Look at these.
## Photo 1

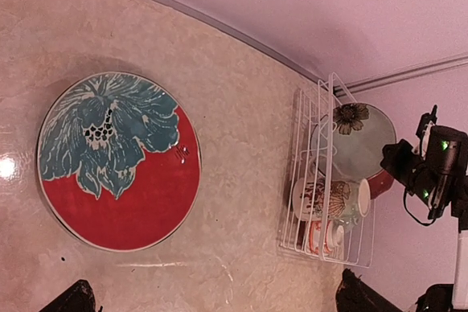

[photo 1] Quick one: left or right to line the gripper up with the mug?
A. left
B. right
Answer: B
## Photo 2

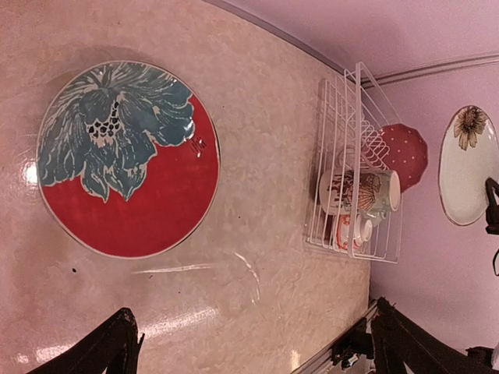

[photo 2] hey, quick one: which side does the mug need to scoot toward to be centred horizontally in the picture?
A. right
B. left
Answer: B
